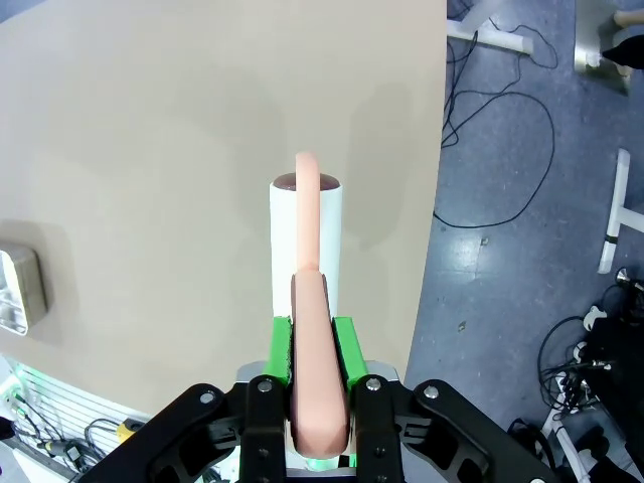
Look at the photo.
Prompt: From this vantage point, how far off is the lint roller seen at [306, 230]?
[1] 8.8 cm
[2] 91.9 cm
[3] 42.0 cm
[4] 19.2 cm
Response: 4

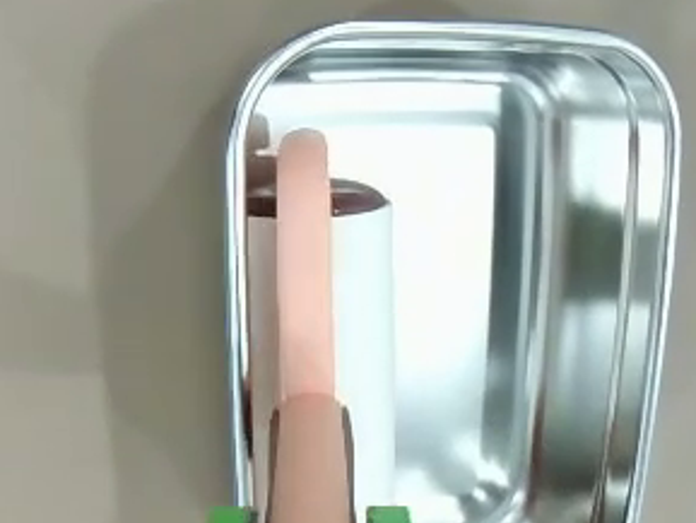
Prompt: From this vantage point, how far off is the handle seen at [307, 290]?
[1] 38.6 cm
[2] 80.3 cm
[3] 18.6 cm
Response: 3

